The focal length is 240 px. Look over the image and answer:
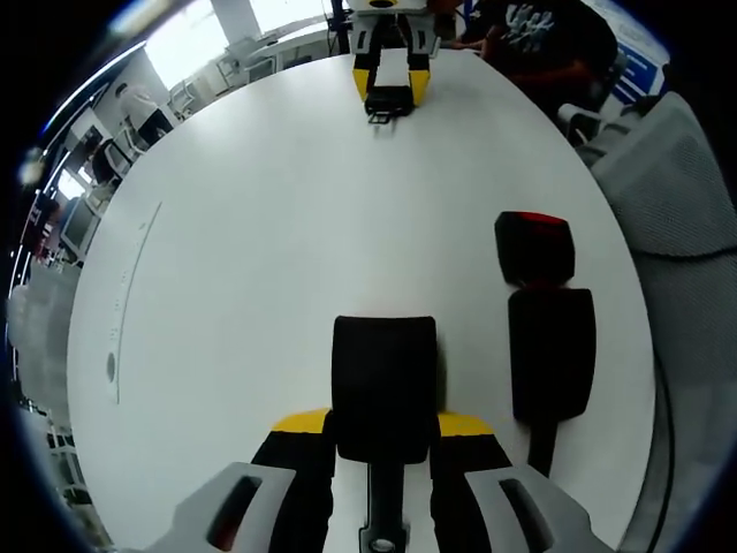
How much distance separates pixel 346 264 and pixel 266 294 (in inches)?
2.43

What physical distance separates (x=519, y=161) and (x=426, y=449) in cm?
24.0

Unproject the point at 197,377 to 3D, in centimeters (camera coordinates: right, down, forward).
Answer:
(-14.4, 6.8, 14.8)

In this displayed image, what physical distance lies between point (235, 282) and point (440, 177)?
0.603 feet

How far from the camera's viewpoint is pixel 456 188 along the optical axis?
0.566 feet

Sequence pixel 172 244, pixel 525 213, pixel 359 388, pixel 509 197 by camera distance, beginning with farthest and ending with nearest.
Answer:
pixel 172 244 > pixel 509 197 > pixel 525 213 > pixel 359 388

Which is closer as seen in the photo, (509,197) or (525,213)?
(525,213)

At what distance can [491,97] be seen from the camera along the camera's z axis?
22.2 centimetres

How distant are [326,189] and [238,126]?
10.12 inches

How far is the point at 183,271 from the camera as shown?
0.18 meters

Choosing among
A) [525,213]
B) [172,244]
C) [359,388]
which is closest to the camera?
[359,388]

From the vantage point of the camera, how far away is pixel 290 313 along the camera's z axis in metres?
0.15

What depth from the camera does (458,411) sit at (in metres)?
0.12

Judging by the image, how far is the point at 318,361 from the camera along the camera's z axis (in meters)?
0.14

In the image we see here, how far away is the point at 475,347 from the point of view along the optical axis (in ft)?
0.44

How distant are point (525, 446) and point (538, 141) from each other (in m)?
0.29

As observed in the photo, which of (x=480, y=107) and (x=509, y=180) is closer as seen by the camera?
(x=509, y=180)

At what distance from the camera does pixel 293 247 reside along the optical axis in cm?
17.2

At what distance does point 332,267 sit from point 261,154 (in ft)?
0.59

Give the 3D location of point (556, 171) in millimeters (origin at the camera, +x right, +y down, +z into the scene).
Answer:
(177, -120, 171)

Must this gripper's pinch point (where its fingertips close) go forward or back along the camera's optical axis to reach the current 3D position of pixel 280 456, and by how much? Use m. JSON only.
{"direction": "back", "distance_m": 0.054}

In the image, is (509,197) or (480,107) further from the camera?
(480,107)

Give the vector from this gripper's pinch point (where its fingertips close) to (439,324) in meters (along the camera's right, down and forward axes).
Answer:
(0.033, -0.039, 0.026)

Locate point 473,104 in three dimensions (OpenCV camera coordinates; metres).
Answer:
(0.118, -0.230, 0.216)

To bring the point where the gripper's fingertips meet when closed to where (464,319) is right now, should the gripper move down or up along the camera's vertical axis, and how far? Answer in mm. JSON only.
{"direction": "up", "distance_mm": 42}

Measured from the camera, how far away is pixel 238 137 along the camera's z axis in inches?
9.89

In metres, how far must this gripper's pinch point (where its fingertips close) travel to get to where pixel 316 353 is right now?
0.06
